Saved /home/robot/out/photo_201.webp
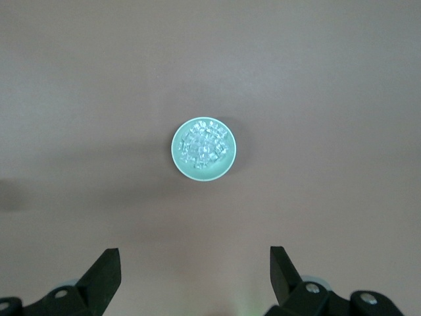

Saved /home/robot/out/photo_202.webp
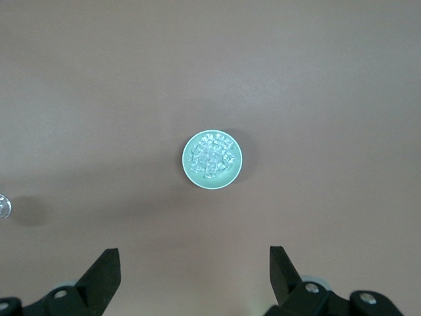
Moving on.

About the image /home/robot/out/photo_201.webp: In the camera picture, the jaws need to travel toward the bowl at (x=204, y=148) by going up.
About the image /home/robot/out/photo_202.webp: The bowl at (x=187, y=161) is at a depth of 0.592 meters.
